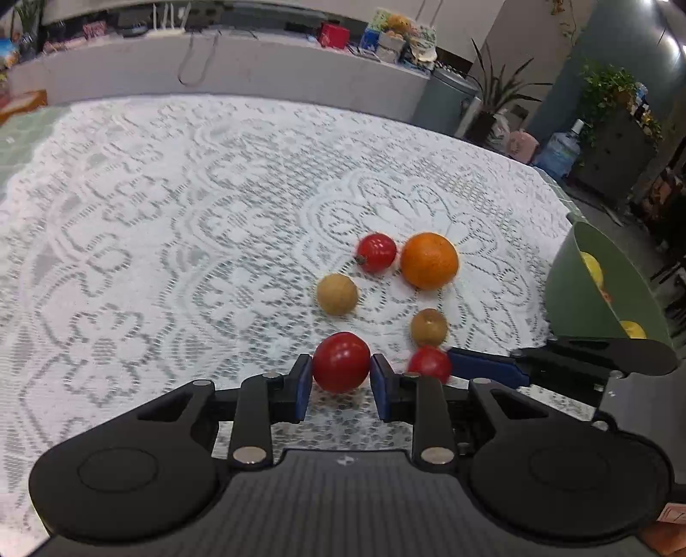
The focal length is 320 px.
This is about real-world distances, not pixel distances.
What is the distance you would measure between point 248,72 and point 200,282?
1514 mm

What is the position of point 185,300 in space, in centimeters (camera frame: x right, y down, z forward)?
(-10.1, 0.9, 18.7)

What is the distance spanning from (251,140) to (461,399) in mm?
337

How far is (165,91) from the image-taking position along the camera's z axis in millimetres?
1181

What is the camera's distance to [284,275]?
22.3 cm

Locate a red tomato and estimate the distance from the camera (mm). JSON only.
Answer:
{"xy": [341, 361], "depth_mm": 146}

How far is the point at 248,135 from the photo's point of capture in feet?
1.080

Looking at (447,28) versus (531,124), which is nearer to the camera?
(447,28)

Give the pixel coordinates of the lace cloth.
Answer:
(172, 239)

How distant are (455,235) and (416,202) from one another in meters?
0.057

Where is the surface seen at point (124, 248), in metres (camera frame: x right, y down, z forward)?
(-0.161, -0.027, 0.193)

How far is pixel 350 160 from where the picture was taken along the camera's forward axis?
13.83 inches

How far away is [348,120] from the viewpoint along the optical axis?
1.419 ft

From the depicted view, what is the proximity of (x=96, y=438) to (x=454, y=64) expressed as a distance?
2.279 metres

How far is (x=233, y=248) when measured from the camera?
22.3 cm

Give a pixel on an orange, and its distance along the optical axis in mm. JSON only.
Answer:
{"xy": [429, 261], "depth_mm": 232}

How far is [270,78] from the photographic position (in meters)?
1.302

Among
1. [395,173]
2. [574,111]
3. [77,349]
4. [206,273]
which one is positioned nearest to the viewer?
[77,349]

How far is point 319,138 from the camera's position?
0.368 meters

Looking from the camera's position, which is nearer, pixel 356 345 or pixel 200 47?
pixel 356 345
